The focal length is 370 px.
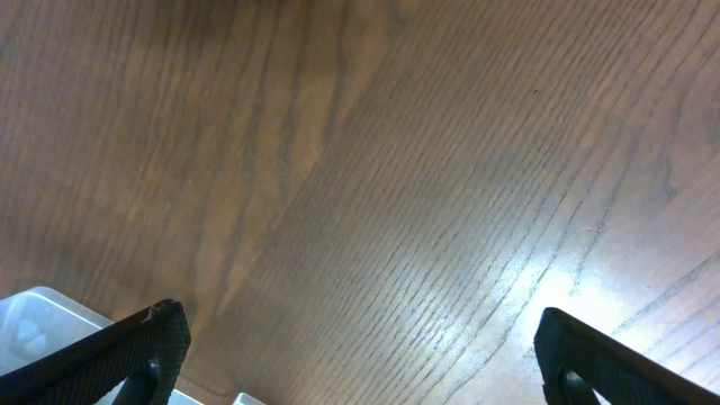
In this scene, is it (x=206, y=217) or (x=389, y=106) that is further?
(x=206, y=217)

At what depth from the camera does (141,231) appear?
238 millimetres

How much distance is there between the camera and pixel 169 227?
23.6cm

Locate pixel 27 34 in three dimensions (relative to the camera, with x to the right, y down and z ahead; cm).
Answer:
(-19.5, -9.9, 21.4)

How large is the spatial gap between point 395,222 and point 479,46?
10.6cm

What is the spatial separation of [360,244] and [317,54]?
4.42 inches

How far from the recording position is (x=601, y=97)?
189mm

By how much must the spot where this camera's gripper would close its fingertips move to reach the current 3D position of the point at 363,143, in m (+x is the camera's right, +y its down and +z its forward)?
(0.004, -0.068, 0.114)

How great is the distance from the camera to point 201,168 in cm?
22.3

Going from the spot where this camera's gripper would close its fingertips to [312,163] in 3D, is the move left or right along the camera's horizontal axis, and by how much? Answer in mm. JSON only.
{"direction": "left", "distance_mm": 26}

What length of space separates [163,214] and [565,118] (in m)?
0.245

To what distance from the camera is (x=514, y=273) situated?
0.218 meters

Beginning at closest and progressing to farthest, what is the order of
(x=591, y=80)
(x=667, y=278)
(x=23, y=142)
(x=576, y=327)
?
(x=576, y=327), (x=591, y=80), (x=667, y=278), (x=23, y=142)

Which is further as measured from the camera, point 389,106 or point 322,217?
point 322,217

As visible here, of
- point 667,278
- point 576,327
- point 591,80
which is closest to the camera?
point 576,327

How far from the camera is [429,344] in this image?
0.236m

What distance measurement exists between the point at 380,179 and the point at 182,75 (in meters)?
0.130

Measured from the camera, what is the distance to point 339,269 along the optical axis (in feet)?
0.753

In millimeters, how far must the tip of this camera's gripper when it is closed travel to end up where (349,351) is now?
163

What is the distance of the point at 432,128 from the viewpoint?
0.202m

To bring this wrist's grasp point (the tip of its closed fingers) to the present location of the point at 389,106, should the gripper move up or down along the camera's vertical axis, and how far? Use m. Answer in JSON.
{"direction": "up", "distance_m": 0.087}

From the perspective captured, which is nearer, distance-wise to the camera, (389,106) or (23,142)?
(389,106)

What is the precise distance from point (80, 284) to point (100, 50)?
15.9cm

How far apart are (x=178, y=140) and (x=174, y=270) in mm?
88

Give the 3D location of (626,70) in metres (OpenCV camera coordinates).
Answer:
(0.138, -0.067, 0.185)

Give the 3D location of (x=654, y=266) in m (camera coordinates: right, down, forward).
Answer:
(0.172, 0.038, 0.208)

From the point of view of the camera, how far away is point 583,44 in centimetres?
18.4
